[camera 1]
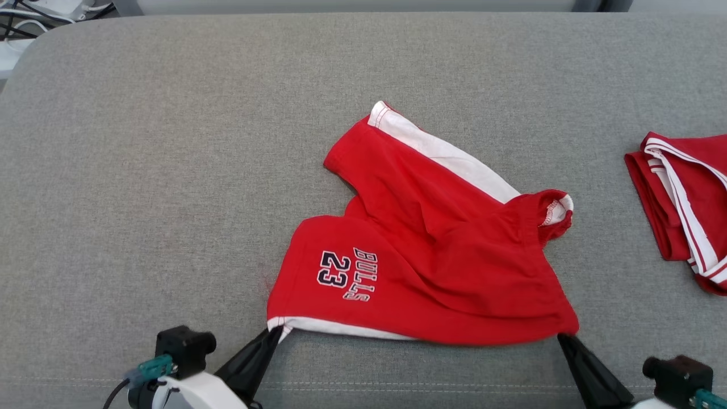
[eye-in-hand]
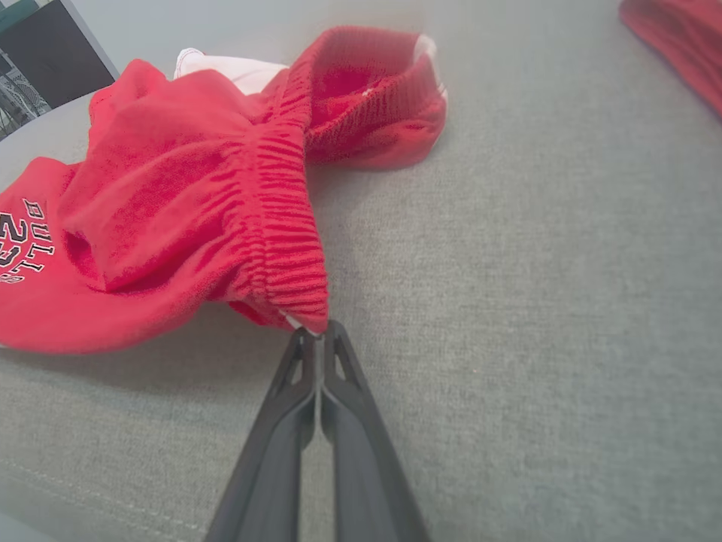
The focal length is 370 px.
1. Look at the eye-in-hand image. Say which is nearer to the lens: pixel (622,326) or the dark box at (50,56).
Pixel (622,326).
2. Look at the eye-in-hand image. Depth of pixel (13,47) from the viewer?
1032 millimetres.
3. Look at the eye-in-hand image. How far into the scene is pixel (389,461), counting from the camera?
63 millimetres.
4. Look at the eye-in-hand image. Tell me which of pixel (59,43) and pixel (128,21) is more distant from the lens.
Pixel (59,43).
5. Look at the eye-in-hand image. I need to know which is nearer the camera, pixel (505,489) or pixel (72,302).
Pixel (505,489).
